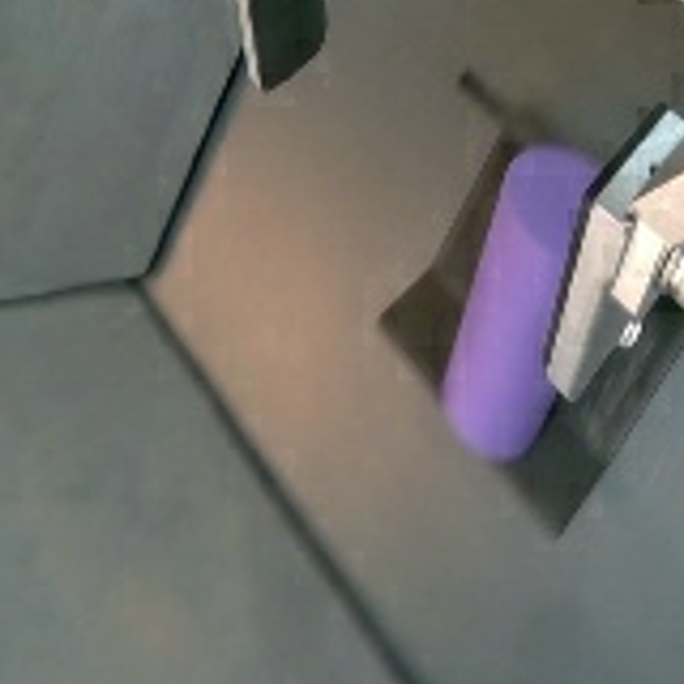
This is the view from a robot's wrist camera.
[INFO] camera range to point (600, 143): 317 millimetres
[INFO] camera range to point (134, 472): 428 millimetres
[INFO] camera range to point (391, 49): 377 millimetres
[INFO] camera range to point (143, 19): 414 millimetres
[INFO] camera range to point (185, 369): 458 millimetres
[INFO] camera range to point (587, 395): 319 millimetres
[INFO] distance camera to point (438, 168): 364 millimetres
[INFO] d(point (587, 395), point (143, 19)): 310 millimetres
